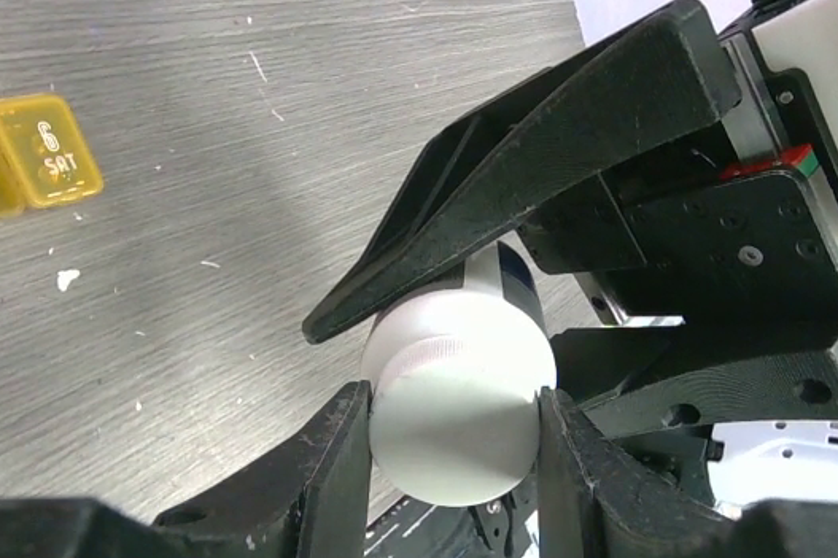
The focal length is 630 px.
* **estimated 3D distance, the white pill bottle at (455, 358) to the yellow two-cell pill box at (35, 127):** 20.9 centimeters
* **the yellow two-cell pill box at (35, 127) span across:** 2.8 centimeters
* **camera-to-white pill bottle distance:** 13.1 centimeters
